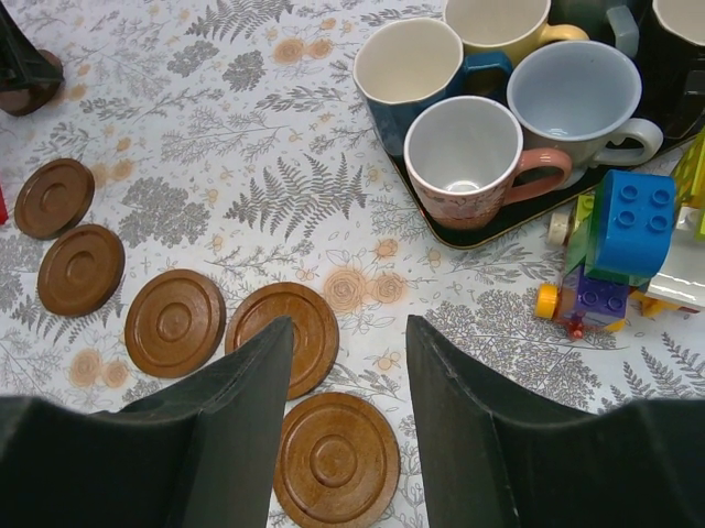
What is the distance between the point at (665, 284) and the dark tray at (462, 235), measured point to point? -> 150 millimeters
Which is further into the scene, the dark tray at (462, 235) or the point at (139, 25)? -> the point at (139, 25)
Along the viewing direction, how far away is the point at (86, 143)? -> 560 millimeters
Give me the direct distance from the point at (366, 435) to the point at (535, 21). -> 346 millimeters
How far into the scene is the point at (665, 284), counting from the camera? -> 258 millimeters
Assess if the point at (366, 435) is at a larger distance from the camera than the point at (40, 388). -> no
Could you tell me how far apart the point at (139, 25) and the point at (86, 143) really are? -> 195 millimeters
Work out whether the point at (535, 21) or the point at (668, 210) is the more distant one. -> the point at (535, 21)
